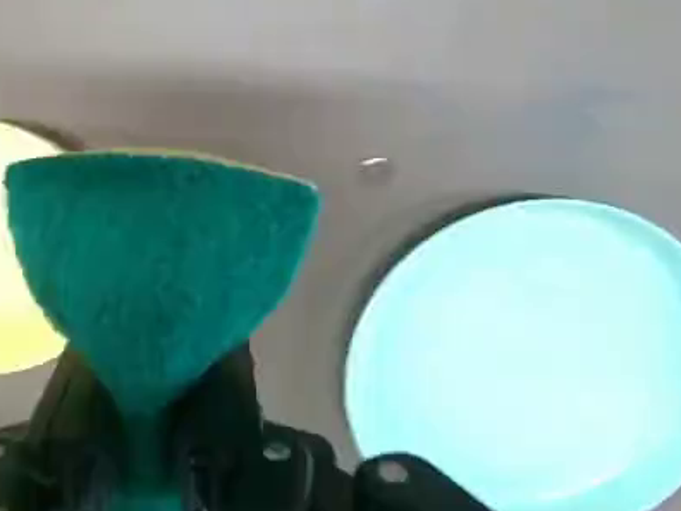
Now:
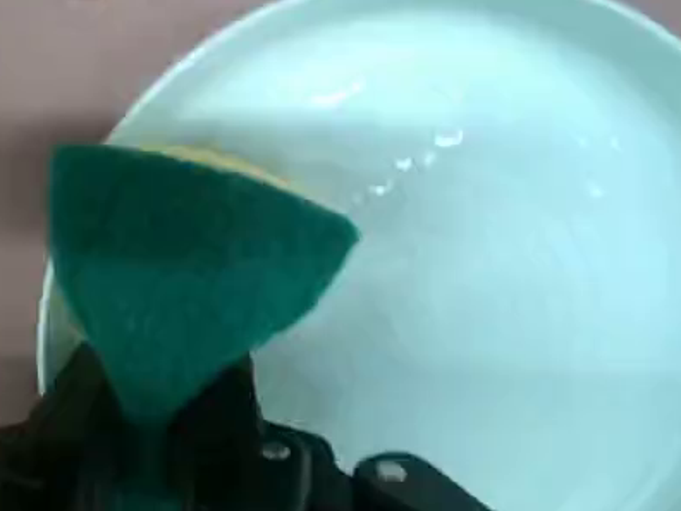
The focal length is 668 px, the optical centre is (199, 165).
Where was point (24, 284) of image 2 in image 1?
[327, 330]
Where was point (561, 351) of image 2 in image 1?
[605, 380]
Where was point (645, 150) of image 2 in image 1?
[658, 285]
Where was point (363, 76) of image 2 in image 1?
[516, 240]
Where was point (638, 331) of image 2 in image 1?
[646, 372]
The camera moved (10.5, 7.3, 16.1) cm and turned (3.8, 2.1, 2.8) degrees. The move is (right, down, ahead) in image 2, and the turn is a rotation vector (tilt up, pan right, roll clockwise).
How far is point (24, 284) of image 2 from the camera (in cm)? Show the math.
Match in image 1: (327, 330)
Lens distortion: small
Without the rotation = (327, 330) rotated by (-3.8, -2.1, -2.8) degrees = (313, 371)
Shift in x = 313 - 24 = 289 px
Pixels from centre = 313 - 199 = 114 px
Depth = (focal length · move right - pixels from centre · move ahead) / shift = (668 · 10.5 - 114 · 16.1) / 289 = (7014 - 1835.4) / 289 = 5178.6 / 289 = 17.9 cm
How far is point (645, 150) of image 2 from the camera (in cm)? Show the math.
Match in image 1: (658, 285)
Lens distortion: small
Without the rotation = (658, 285) rotated by (-3.8, -2.1, -2.8) degrees = (635, 306)
Shift in y = 306 - 150 = 156 px
Pixels from centre = 306 - 165 = 141 px
Depth = (focal length · move down - pixels from centre · move ahead) / shift = (668 · 7.3 - 141 · 16.1) / 156 = (4876.4 - 2270.1) / 156 = 2606.3 / 156 = 16.7 cm
